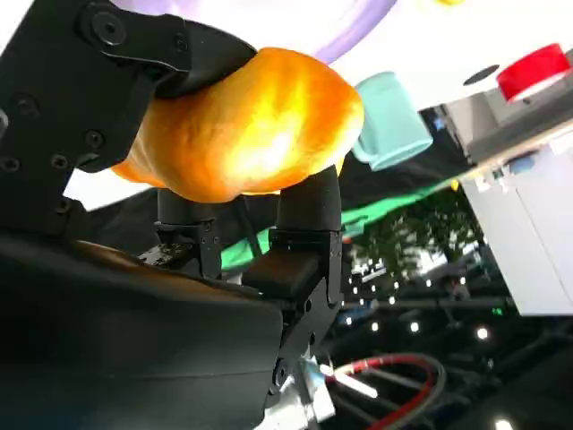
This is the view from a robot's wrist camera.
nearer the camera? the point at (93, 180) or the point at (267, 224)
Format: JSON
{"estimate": "point at (93, 180)"}
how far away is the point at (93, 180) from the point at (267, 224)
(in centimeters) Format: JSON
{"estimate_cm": 54.1}
